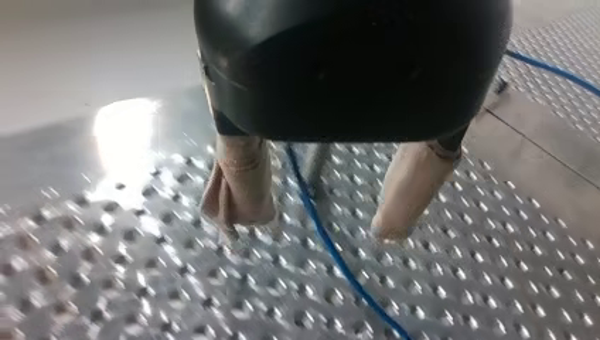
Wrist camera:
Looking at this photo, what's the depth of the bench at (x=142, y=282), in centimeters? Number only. 19.3
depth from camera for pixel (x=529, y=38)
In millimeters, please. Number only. 512
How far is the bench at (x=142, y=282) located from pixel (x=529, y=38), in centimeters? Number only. 51.4
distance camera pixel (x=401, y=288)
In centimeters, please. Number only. 22.1
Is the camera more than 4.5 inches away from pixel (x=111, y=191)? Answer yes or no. yes
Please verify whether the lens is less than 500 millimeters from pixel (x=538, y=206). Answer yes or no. yes
